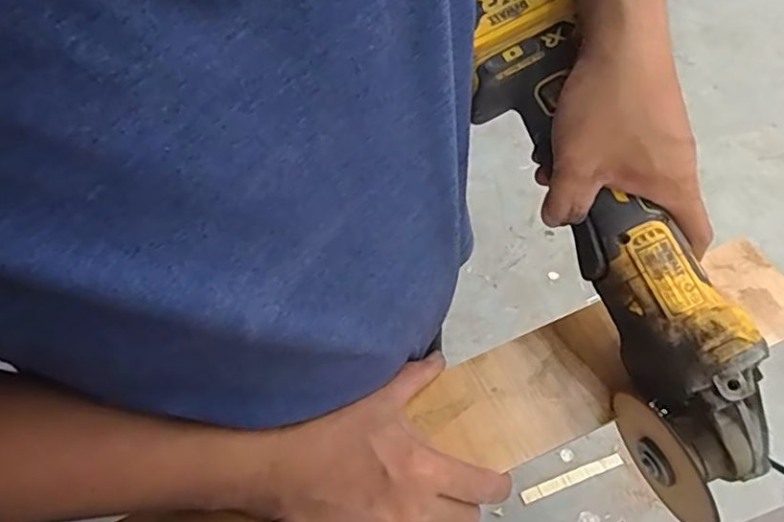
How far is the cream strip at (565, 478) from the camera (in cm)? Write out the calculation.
Endpoints: (521, 499), (620, 457)
Physical span ~ 23.1 cm
Span in the image = sqrt((620 - 521)**2 + (499 - 457)**2) = 108 px
Focal length ~ 580 px
Depth = focal length * physical span / span in the image = 580 * 23.1 / 108 = 124.1 cm
